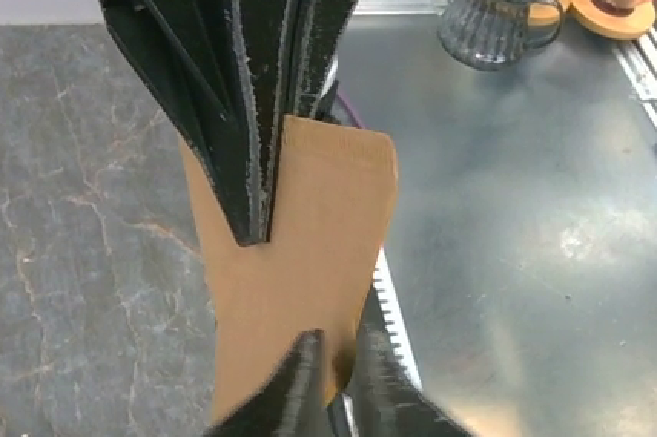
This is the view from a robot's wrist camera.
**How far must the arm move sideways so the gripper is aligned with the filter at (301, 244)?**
1.0 cm left

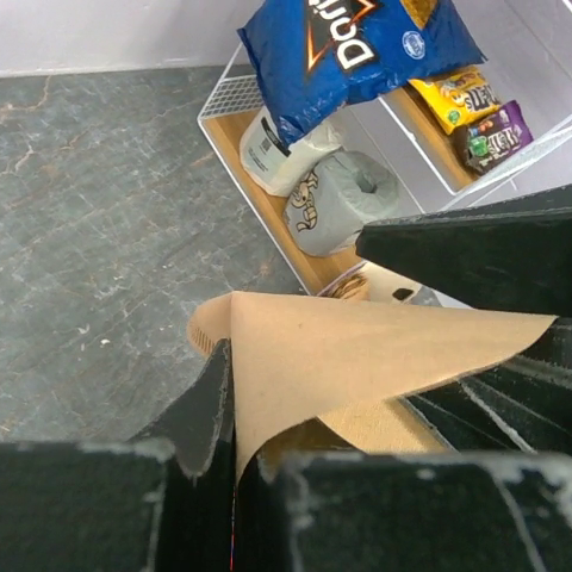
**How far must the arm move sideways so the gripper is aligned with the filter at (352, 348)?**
2.6 cm right

